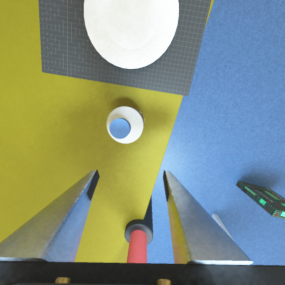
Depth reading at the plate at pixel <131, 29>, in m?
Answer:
approx. 0.255 m
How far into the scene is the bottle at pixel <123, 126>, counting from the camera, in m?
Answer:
approx. 0.176 m
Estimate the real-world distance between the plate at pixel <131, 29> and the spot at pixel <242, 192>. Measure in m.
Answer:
approx. 1.491 m
